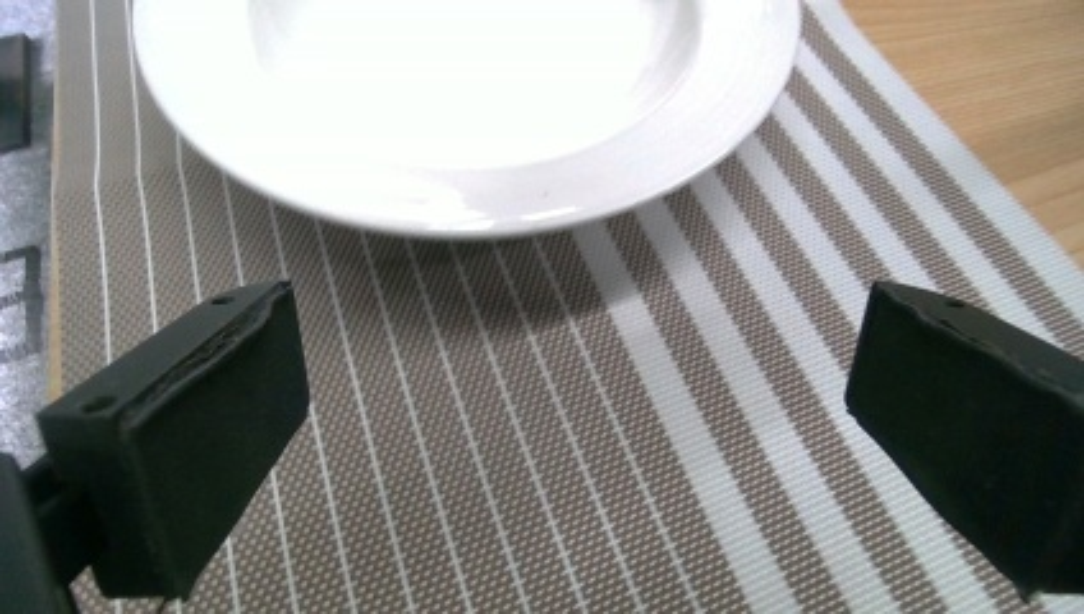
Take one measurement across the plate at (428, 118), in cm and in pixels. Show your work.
Real size ≈ 16.1 cm
Edges: (170, 118), (763, 118)
Size in pixels = 763 - 170 = 593 px
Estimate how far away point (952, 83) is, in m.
0.216
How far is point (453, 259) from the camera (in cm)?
17.3
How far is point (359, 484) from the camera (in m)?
0.143
